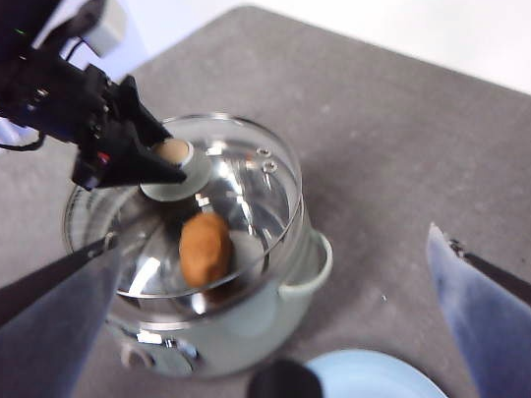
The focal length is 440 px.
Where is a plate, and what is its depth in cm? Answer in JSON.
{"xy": [356, 373], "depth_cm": 45.3}
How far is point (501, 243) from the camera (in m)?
0.540
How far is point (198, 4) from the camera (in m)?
1.241
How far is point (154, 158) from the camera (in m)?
0.425
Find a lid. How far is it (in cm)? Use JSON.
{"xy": [252, 189], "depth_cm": 54.0}
